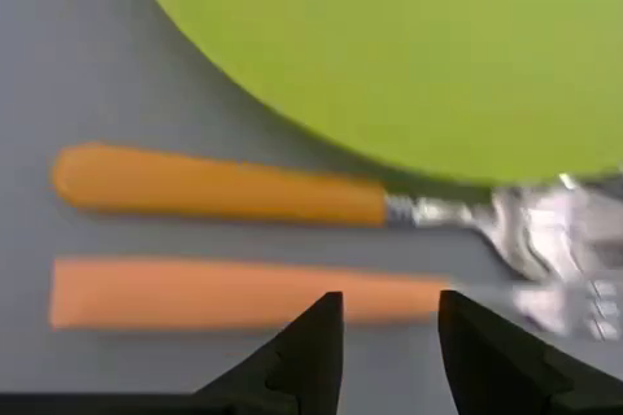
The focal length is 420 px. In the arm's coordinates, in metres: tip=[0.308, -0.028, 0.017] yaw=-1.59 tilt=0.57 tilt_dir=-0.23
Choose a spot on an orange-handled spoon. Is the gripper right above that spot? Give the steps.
Orange-handled spoon: at (218, 188)
Where the gripper would land: (373, 308)
Error right in the picture ~ -0.048 m
Error up in the picture ~ 0.035 m
Picture right, in the arm's axes = (cos(yaw), sin(yaw)) = (cos(-1.59), sin(-1.59)) = (-0.019, -1.000)
Picture up, in the arm's axes = (-sin(yaw), cos(yaw)) = (1.000, -0.019)
Move = error right * picture right + error up * picture up = -0.048 * (-0.019, -1.000) + 0.035 * (1.000, -0.019) = (0.036, 0.047) m
Target = tip + move = (0.308, -0.028) + (0.036, 0.047) = (0.344, 0.019) m
Distance to move = sqrt(0.036**2 + 0.047**2) = 0.059 m
Lined up (within 0.02 m)? 0.059 >= 0.02, so no
